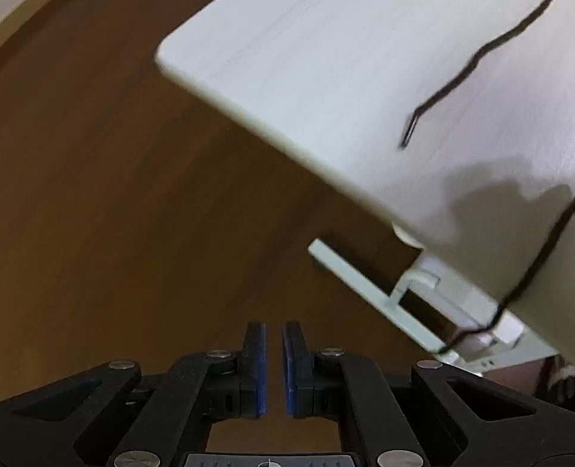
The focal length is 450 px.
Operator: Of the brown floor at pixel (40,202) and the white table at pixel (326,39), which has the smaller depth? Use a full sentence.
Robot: In the comparison between the brown floor at pixel (40,202) and the white table at pixel (326,39), the closer to the camera is the white table.
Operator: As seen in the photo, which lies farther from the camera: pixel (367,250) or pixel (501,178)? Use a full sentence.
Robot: Of pixel (367,250) and pixel (501,178), the camera is farther from pixel (367,250).
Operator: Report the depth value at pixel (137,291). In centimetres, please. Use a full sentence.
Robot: The distance from the camera to pixel (137,291) comes out to 91.1 cm.
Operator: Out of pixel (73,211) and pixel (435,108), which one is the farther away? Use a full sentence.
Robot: Of pixel (73,211) and pixel (435,108), the more distant from the viewpoint is pixel (73,211).
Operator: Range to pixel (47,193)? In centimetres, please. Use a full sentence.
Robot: The distance from the camera to pixel (47,193) comes out to 101.5 cm.
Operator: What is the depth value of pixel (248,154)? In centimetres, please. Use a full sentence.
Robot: The camera depth at pixel (248,154) is 99.6 cm.
